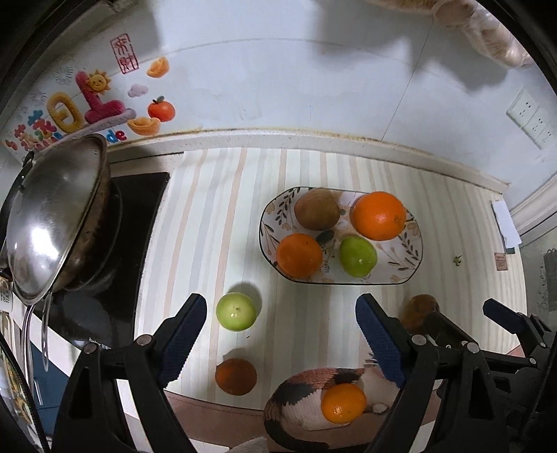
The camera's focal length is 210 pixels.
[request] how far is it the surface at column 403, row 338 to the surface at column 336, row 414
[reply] 0.236 m.
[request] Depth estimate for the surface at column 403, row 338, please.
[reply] 0.071 m.
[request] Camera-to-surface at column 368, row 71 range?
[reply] 0.242 m.
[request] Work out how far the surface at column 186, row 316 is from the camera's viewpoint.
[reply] 0.087 m.
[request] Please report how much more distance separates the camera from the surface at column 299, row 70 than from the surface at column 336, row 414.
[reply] 0.056 m.
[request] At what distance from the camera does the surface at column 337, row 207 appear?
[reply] 0.298 m.
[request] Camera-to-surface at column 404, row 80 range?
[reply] 0.238 m.
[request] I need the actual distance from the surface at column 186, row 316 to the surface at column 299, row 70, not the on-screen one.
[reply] 0.350 m.
